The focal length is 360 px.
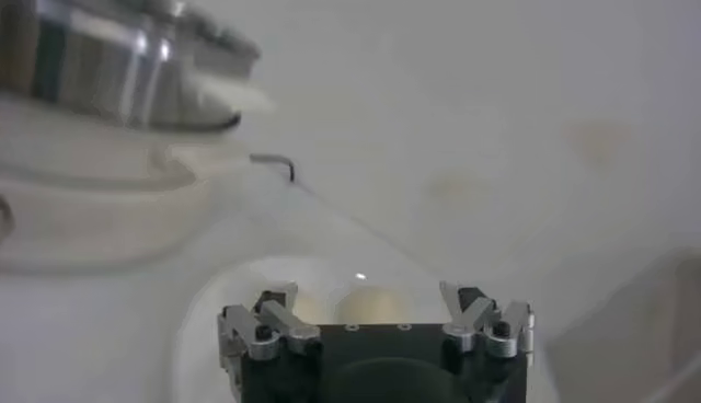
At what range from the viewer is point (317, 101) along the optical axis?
0.649 m

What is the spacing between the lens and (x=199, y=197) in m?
0.421

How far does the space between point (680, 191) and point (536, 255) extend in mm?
193

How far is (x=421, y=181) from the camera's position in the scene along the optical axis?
59.7cm

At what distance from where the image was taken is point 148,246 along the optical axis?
310 millimetres

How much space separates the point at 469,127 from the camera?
1.831ft

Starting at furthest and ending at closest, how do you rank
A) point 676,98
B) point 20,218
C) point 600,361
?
1. point 600,361
2. point 676,98
3. point 20,218

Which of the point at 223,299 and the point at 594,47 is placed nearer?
the point at 223,299

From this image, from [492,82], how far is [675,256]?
0.343 meters

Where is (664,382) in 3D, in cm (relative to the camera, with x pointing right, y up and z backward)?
(43.3, -24.2, -49.8)

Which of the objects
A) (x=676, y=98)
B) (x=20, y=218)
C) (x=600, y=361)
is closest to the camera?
(x=20, y=218)

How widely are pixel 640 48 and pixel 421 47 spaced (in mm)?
288

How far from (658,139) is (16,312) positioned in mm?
677

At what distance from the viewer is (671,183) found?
1.528 feet

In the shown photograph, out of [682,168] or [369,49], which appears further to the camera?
[369,49]

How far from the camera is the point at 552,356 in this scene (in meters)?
0.560

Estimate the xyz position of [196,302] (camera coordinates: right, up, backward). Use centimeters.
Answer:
(-13.9, -8.4, -32.0)

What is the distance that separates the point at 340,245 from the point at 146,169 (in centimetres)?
28.2

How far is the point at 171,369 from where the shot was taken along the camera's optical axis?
0.879 ft

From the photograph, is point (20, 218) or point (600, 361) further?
point (600, 361)

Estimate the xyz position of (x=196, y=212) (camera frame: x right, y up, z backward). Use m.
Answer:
(-0.175, -0.005, -0.402)

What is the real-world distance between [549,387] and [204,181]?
60.2cm

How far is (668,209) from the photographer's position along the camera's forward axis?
1.549ft
